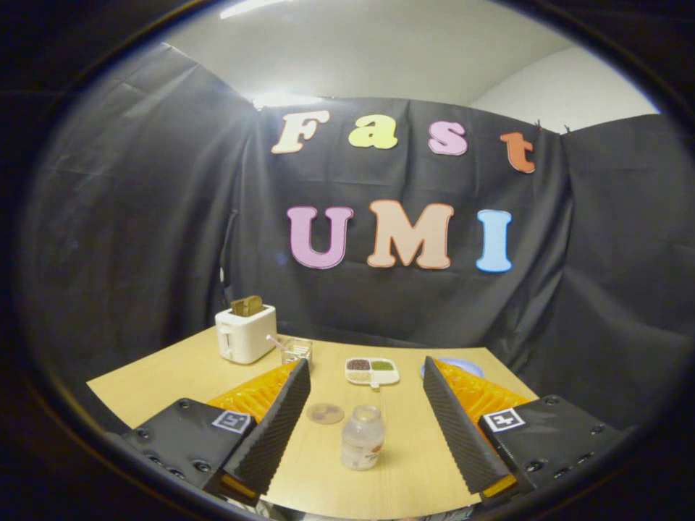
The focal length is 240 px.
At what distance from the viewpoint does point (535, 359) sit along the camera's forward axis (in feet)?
2.426

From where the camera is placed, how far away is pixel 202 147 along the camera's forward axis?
868 mm

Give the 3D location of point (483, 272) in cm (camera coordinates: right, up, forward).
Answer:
(56.1, -5.3, 86.6)

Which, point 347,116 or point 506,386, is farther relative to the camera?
point 347,116

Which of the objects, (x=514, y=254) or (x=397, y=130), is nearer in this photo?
(x=514, y=254)

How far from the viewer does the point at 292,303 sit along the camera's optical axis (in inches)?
41.36

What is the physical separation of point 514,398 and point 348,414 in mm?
459

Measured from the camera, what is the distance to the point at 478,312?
0.849 metres

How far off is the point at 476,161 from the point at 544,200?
385mm

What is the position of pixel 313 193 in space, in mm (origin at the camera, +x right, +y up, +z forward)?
(-161, 355, 1056)

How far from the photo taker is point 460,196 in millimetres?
912

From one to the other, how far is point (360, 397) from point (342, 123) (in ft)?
4.345

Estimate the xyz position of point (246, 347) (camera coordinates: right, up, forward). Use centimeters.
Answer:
(-29.3, -27.7, 58.9)

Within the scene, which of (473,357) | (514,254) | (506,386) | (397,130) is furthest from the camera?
(397,130)

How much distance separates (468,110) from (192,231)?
5.106 feet

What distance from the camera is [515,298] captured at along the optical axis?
2.636 feet

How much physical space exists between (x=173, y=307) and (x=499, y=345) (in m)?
1.430

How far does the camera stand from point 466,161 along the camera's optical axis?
2.992 ft

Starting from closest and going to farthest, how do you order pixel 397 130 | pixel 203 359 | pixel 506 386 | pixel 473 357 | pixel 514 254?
1. pixel 506 386
2. pixel 203 359
3. pixel 473 357
4. pixel 514 254
5. pixel 397 130

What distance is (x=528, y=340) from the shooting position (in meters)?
0.764

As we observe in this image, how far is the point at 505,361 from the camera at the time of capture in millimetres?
767

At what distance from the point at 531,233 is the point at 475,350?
2.030 feet

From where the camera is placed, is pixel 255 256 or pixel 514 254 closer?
pixel 514 254
